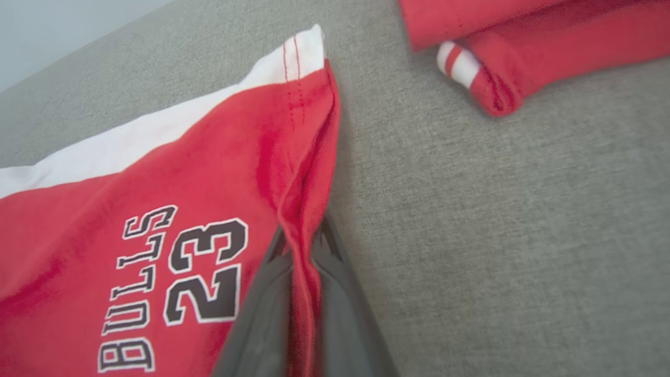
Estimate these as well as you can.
nearer to lens (point column 535, row 205 / point column 79, row 238): Point column 535, row 205
closer to viewer point column 587, row 52 vs point column 2, row 15: Point column 587, row 52
range to point column 510, row 243: 10.3 cm
